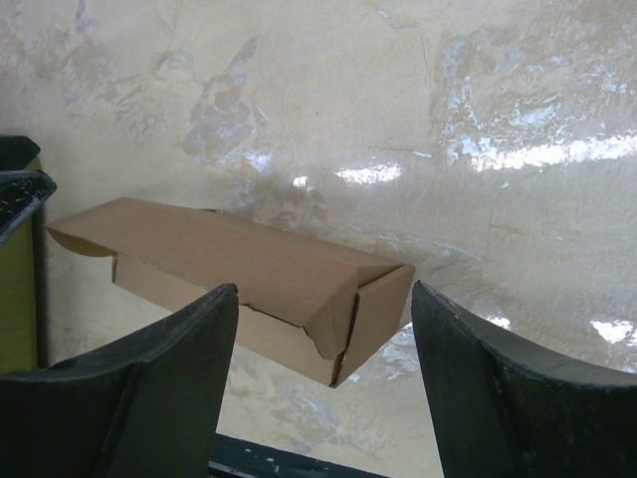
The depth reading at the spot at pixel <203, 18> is 33 centimetres.
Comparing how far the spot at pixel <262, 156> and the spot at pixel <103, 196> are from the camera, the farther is the spot at pixel <103, 196>.
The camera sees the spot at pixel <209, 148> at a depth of 34 centimetres.
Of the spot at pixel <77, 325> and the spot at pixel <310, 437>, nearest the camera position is the spot at pixel <310, 437>.
